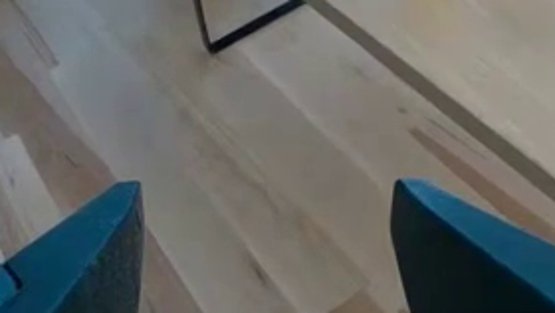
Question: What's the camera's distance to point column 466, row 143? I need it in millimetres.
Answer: About 435 millimetres from the camera.

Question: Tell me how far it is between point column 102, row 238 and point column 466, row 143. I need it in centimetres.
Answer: Just about 38 centimetres.

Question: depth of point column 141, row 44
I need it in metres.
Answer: Depth: 0.52 metres.

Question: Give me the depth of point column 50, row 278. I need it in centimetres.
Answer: It's 7 centimetres away.

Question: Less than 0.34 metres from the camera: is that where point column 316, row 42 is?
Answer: no

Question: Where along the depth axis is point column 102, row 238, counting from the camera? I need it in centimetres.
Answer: Around 8 centimetres.

